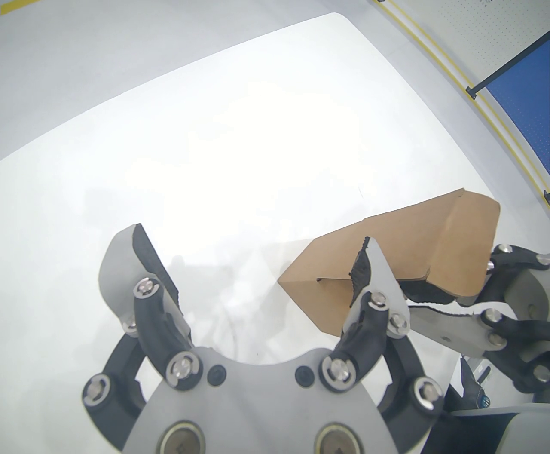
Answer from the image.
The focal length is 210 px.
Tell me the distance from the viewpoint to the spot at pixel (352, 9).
In this image, the depth of the spot at pixel (352, 9) is roughly 169.6 centimeters.
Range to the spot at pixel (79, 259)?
The distance between the lens and the spot at pixel (79, 259) is 18.0 centimeters.
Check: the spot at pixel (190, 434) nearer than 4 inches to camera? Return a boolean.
True
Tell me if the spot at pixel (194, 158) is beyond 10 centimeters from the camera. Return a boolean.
True
